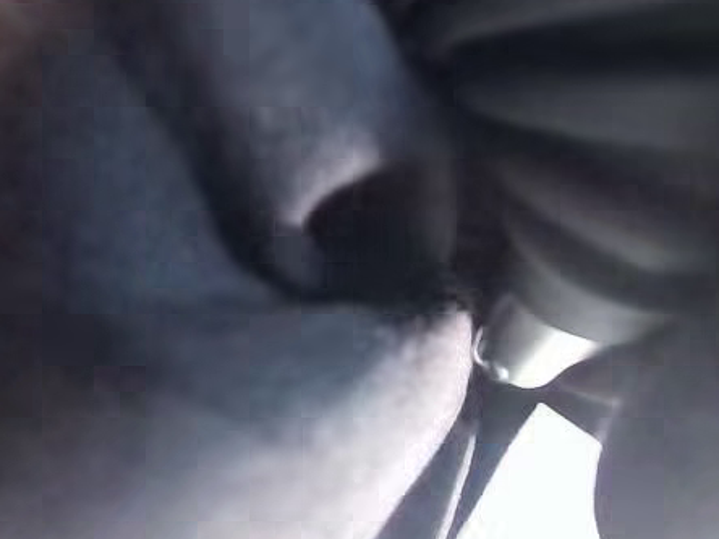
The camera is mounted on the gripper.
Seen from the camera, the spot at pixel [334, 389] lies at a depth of 2.4 inches.
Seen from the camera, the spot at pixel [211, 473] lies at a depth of 1.9 inches.
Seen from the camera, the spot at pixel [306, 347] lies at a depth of 2.4 inches.
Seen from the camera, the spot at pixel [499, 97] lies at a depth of 2.6 inches.
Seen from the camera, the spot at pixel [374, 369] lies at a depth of 2.6 inches.
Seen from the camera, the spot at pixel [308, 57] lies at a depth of 2.4 inches.
